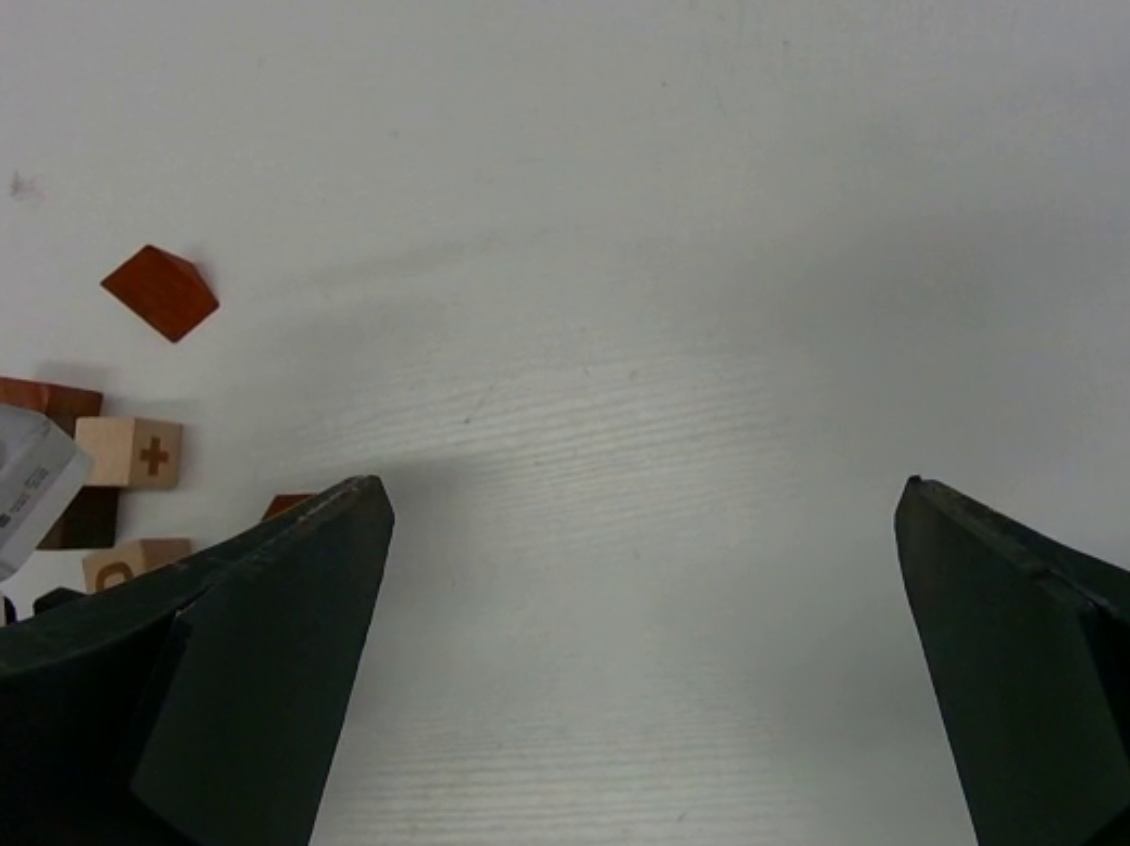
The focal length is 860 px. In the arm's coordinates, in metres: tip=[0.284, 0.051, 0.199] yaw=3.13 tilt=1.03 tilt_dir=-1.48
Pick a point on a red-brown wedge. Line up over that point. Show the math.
Red-brown wedge: at (159, 291)
Going straight down, the gripper lands at: (725, 513)
Error right in the image ≈ -0.254 m
Error up in the image ≈ 0.100 m
Image right, in the arm's axes = (cos(yaw), sin(yaw)) = (cos(3.13), sin(3.13)) = (-1.000, 0.012)
Image up, in the arm's axes = (-sin(yaw), cos(yaw)) = (-0.012, -1.000)
Move = error right · image right + error up · image up = -0.254 · (-1.000, 0.012) + 0.100 · (-0.012, -1.000) = (0.253, -0.103) m
Target = tip + move = (0.284, 0.051) + (0.253, -0.103) = (0.537, -0.052) m
Distance to move = √(0.253² + (-0.103)²) = 0.273 m
Lined up before the move (within 0.02 m)? 0.273 ≥ 0.02, so no
